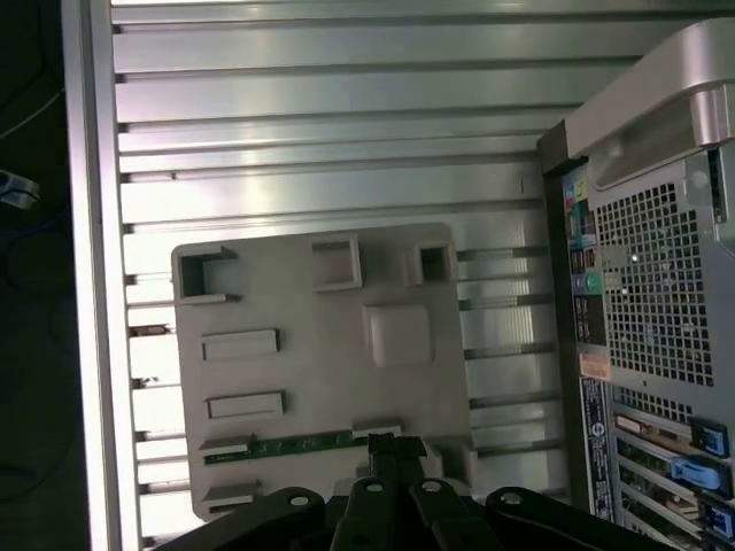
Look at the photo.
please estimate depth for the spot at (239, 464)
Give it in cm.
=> Around 34.0 centimeters.
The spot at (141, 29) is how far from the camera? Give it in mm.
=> Around 360 millimeters.
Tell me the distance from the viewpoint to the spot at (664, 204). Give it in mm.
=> Around 253 millimeters.
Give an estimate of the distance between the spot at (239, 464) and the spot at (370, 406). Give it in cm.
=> Around 10.7 centimeters.
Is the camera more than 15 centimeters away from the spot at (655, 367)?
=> Yes.
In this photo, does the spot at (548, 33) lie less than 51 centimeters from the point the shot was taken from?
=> Yes.
